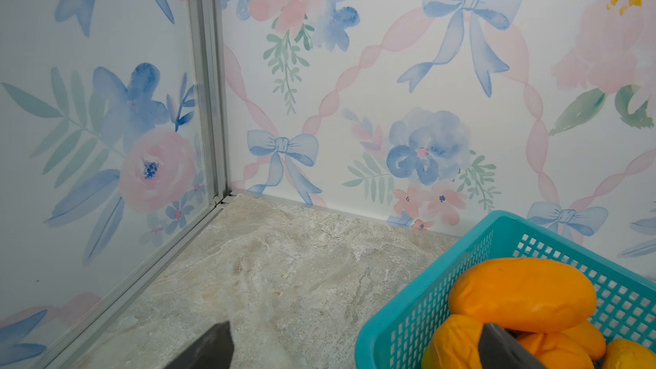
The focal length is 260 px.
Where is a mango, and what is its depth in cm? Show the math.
Location: (529, 295)
Edge pixels: (453, 286), (596, 302)
Span in the image = sqrt((596 - 453)^2 + (302 - 286)^2) = 144 px
Real span: about 14.4 cm
Distance from the camera = focal length * real span / span in the image = 260 * 14.4 / 144 = 26.0 cm
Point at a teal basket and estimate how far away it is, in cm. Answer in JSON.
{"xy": [642, 314], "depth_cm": 32.1}
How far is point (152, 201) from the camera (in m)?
0.40
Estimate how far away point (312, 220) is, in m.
0.49
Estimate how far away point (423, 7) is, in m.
0.41
